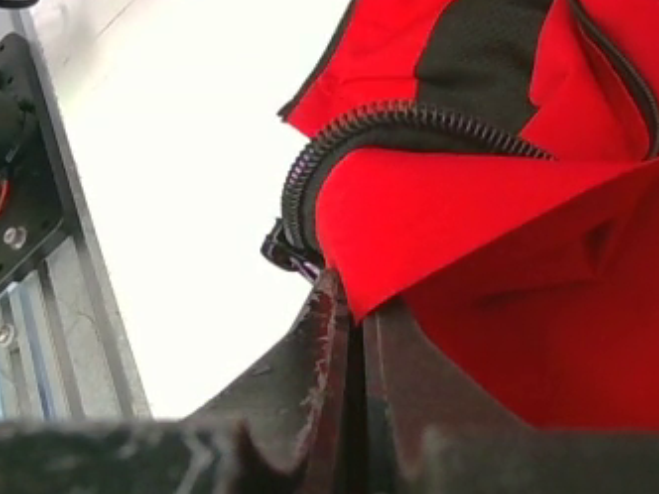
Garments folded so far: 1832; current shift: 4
Distance, the zipper at column 403, row 123 to the point at column 56, row 20, in metres? Reply in plain English.
distance from the zipper at column 403, row 123 to the point at column 56, row 20 is roughly 0.457 meters

Can you estimate how far the point at column 96, row 12 is from the point at column 116, row 340, in metres? Reply in plain English.
The distance of the point at column 116, row 340 from the point at column 96, row 12 is about 0.236 meters.

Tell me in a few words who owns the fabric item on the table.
Can't tell from the photo

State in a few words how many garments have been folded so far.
1832 garments

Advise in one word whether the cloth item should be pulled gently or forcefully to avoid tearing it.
Gently

What's the length of the vector from the point at column 116, row 397 to the point at column 96, row 328, in metres? Reply in plain English.
The distance from the point at column 116, row 397 to the point at column 96, row 328 is 0.043 meters.

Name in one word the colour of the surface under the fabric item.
White

